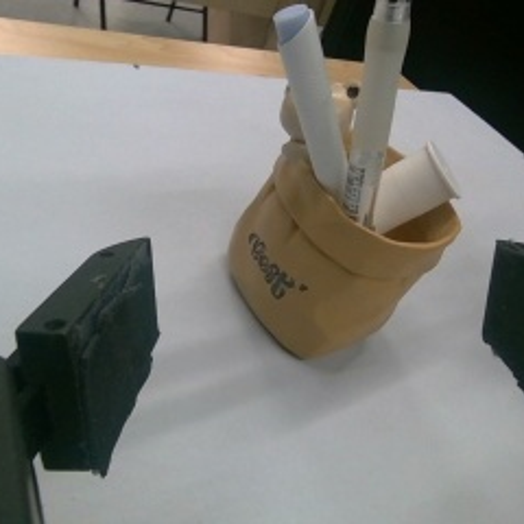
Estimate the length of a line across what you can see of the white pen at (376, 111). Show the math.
Physical span ≈ 1.1 cm
Edges: (358, 109), (392, 114)
Span in the image = √((392 − 358)² + (114 − 109)²) = 34 px
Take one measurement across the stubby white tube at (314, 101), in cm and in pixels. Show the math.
Physical span ≈ 1.2 cm
Edges: (295, 106), (331, 97)
Span in the image = √((331 − 295)² + (106 − 97)²) = 37 px
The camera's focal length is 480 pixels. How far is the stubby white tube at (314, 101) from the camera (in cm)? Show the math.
Depth = focal length × physical span / span in the image = 480 × 1.2 / 37 = 15.6 cm
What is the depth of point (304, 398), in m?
0.202
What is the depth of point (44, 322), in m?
0.067
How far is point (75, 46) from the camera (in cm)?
38.5
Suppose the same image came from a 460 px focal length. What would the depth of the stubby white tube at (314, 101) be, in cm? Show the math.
Depth = focal length × physical span / span in the image = 460 × 1.2 / 37 = 14.9 cm
